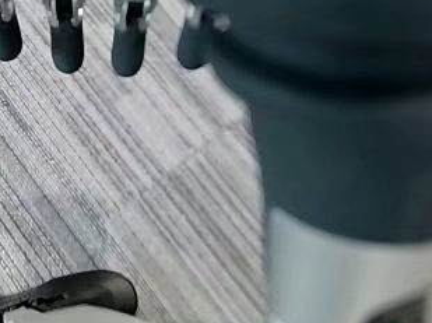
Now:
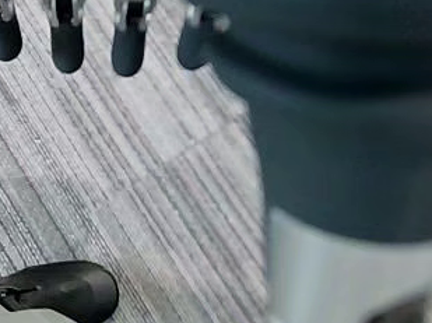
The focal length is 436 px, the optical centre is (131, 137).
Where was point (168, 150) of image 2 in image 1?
[170, 160]
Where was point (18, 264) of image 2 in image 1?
[45, 275]
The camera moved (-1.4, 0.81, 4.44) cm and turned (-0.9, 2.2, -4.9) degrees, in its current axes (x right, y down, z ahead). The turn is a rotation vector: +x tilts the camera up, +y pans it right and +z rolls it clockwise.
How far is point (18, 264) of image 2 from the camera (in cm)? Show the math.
Same point in image 1: (45, 275)
Lens distortion: small
Without the rotation = (45, 275) rotated by (0.9, -2.2, 4.9) degrees = (17, 260)
Parallax in y = 260 − 264 = -4 px, too small to triangulate
Depth by eye ≈ 41.2 cm
